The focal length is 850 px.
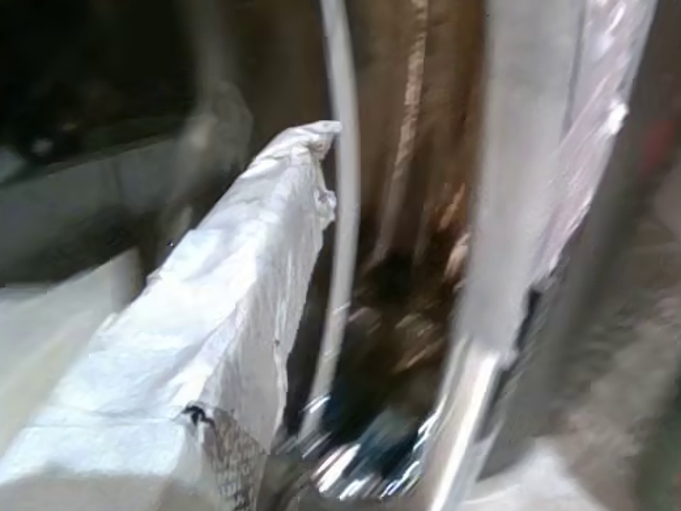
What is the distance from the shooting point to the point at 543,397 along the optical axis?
63.0 cm

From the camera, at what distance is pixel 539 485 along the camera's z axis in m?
0.69

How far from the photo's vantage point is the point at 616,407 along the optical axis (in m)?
0.73

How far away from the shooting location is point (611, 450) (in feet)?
2.31
